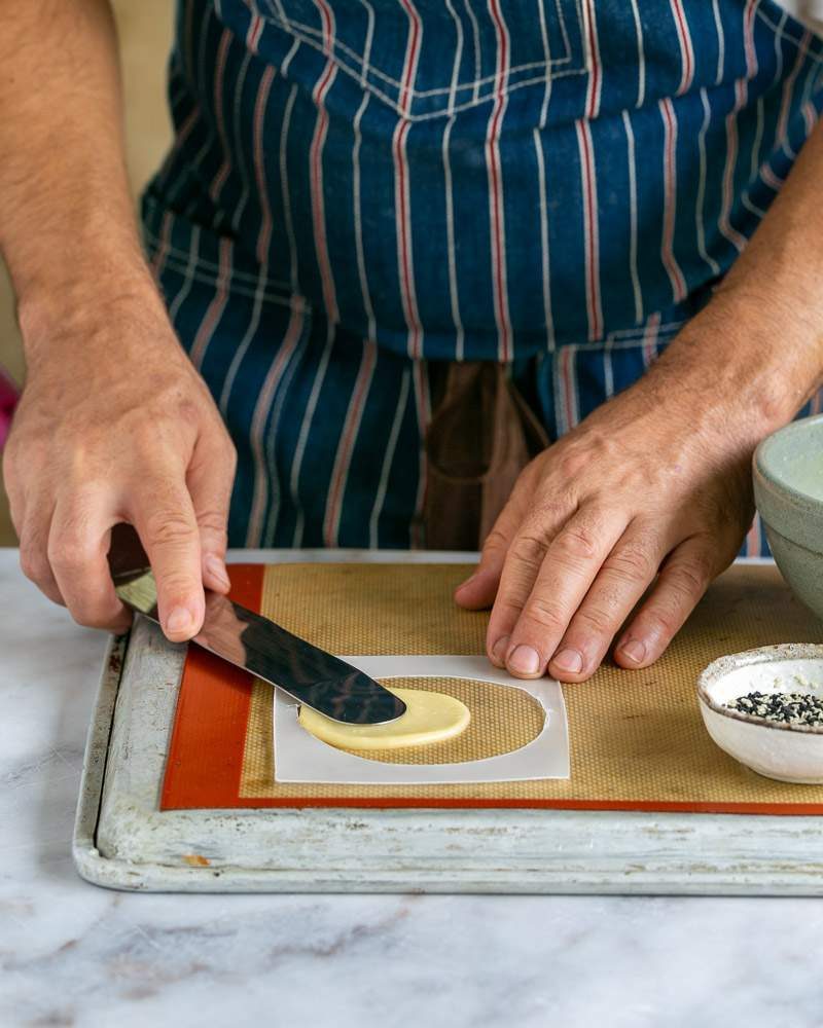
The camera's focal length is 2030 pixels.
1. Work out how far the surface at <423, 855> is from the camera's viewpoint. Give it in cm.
85.7 cm
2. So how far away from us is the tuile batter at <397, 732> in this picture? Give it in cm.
91.2 cm
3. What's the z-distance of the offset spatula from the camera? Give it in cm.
99.1 cm
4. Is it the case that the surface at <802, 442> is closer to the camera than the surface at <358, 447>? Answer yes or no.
yes
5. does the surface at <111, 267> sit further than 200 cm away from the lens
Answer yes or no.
no
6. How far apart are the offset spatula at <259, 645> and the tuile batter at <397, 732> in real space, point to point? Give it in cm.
10.9 cm
